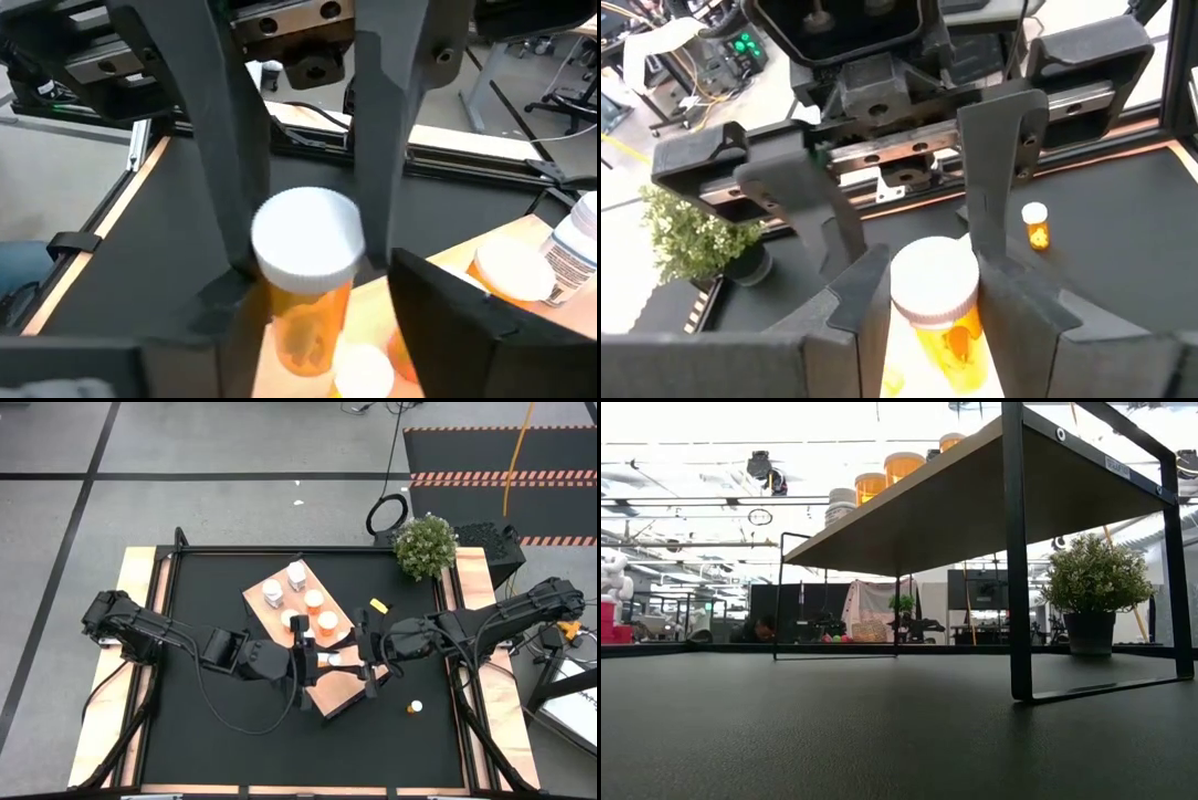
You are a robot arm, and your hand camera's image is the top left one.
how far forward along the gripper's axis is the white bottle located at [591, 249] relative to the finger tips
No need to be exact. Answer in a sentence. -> To be level with the white bottle located at [591, 249], the gripper must still advance 5 inches.
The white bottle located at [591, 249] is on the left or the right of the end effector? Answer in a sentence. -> With the gripper as reference, the white bottle located at [591, 249] sits to the right.
